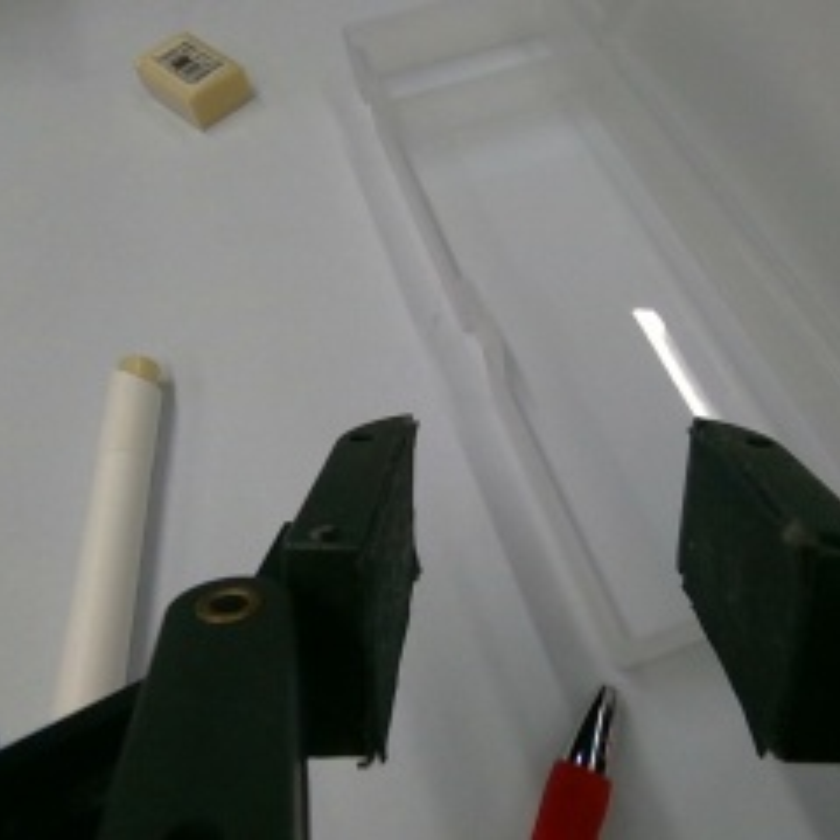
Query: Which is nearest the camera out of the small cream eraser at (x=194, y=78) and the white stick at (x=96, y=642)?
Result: The white stick is nearer the lens.
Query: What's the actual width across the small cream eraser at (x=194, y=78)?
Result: 2.5 cm or so.
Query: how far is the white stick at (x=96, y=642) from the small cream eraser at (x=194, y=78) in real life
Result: Around 17.7 cm.
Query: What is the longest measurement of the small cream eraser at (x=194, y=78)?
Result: 3.5 cm.
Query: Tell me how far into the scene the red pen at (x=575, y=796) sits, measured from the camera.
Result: Approximately 13.2 cm.
